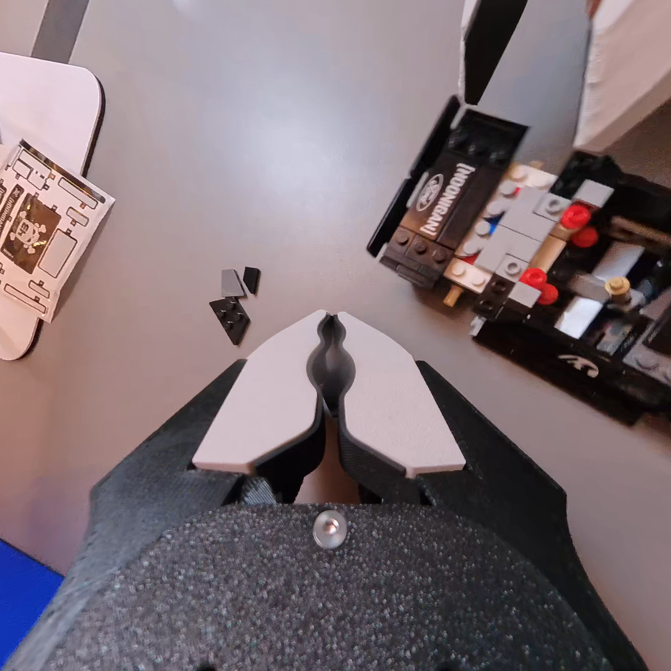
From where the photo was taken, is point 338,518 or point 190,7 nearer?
point 338,518

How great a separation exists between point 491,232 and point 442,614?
0.365ft

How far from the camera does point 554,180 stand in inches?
3.92

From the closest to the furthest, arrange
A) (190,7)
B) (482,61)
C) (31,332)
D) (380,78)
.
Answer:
(482,61) → (380,78) → (190,7) → (31,332)

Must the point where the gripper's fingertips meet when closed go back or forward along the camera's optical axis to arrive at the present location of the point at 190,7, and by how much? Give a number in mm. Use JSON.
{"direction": "forward", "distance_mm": 37}

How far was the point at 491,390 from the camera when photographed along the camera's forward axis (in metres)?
0.13

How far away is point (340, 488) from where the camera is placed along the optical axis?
14.5cm

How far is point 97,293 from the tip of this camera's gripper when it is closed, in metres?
0.18

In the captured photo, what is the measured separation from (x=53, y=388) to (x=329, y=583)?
268 mm

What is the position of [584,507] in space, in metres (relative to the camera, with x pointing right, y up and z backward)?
(0.101, -0.070, -0.115)

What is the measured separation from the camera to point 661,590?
106mm

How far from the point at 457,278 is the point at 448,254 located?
0.40 inches

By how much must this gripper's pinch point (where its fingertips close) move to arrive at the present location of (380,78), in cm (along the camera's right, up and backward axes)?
(2.4, 12.2, 0.0)

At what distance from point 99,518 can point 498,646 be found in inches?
2.70

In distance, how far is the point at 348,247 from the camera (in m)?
0.15

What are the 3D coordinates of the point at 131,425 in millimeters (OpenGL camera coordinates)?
(-135, -60, -187)

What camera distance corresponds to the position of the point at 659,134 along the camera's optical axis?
11.0 centimetres

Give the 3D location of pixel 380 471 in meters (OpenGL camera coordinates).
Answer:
(0.011, -0.033, -0.067)

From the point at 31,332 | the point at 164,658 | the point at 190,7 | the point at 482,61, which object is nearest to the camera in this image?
the point at 164,658

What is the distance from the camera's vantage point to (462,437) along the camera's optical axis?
0.230ft

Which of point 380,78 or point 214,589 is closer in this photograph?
point 214,589

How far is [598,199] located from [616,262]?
2.5 centimetres

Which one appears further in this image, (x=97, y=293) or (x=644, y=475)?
(x=97, y=293)

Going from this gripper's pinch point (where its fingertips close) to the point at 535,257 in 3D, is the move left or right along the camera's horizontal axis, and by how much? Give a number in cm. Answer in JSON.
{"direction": "right", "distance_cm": 7.5}

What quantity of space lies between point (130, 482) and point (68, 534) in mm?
233

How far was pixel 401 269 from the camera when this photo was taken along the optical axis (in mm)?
114

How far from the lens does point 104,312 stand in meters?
0.20
